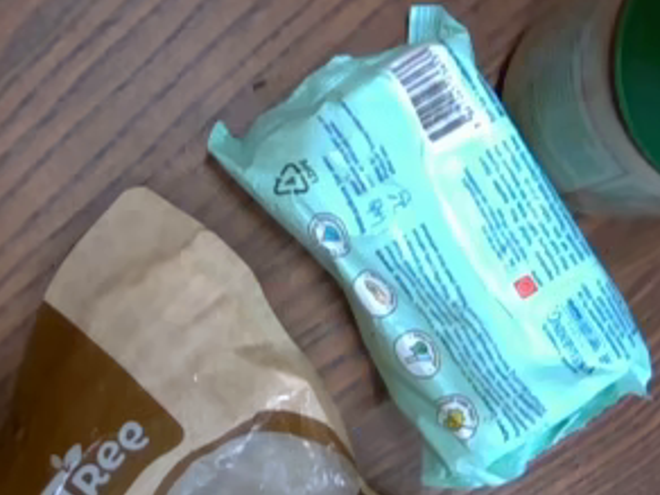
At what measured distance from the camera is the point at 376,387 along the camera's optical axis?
233 mm

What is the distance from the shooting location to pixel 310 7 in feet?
0.75

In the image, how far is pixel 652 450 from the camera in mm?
253

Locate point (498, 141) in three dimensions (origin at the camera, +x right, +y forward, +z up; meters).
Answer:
(0.044, 0.216, 0.029)

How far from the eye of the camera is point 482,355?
0.675 feet

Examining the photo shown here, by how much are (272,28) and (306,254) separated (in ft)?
0.23

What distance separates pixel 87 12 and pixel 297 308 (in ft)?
0.36

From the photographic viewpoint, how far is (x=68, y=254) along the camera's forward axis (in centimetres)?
20.4

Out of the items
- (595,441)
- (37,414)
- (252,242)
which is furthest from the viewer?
(595,441)

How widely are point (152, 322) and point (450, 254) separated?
3.30 inches

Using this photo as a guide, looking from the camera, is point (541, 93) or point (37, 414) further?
point (541, 93)

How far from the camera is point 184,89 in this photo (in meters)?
0.22

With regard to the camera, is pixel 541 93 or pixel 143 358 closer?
pixel 143 358

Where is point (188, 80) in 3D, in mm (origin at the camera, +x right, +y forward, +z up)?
(-43, 220, 50)

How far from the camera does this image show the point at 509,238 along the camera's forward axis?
216 mm

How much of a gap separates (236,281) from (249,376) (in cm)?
2.7

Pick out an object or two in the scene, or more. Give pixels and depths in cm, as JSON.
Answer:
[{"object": "teal packet", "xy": [441, 245], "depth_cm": 21.2}, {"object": "brown bag", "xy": [91, 448], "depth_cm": 17.6}]

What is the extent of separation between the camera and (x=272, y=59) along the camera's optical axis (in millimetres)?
226
